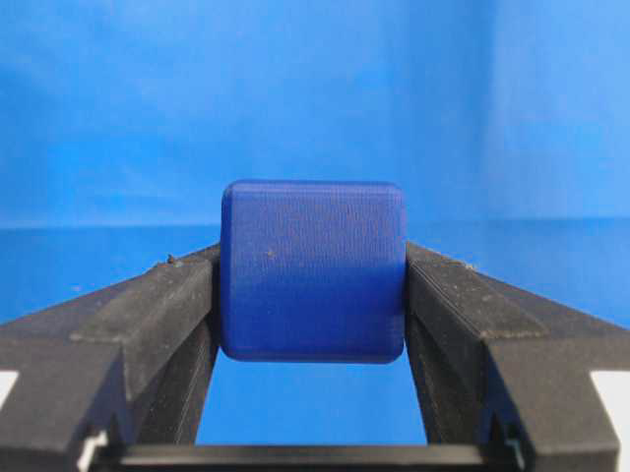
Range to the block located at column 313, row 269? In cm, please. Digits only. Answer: 14
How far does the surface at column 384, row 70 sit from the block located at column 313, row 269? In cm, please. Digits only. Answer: 29
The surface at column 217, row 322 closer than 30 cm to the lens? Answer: yes
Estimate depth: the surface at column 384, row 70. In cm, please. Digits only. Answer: 41
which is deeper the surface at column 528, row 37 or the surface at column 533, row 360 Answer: surface at column 528, row 37
